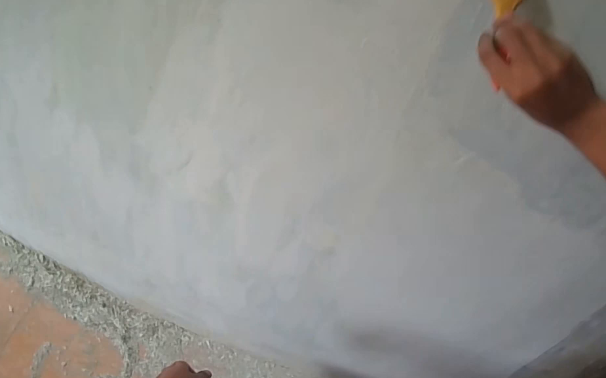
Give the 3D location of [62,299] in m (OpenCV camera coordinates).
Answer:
(-0.713, 0.323, 0.999)

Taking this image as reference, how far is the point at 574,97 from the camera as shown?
0.278 meters

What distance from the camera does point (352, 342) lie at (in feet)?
3.009

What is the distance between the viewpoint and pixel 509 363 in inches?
33.63

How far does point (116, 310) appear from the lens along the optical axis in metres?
1.047

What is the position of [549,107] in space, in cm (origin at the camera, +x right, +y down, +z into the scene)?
(21.0, -7.0, 29.4)

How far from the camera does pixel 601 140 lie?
280mm

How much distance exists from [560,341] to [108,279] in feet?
3.912

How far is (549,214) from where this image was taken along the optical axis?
53.5cm

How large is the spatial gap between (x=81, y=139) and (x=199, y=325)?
59.9 centimetres

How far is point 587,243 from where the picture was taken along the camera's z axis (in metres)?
0.558

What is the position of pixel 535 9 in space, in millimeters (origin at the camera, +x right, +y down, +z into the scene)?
(261, -207, 370)

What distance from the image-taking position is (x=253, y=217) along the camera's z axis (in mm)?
708

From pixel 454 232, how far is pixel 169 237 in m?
0.562

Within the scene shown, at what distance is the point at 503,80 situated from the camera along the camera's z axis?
0.299 meters
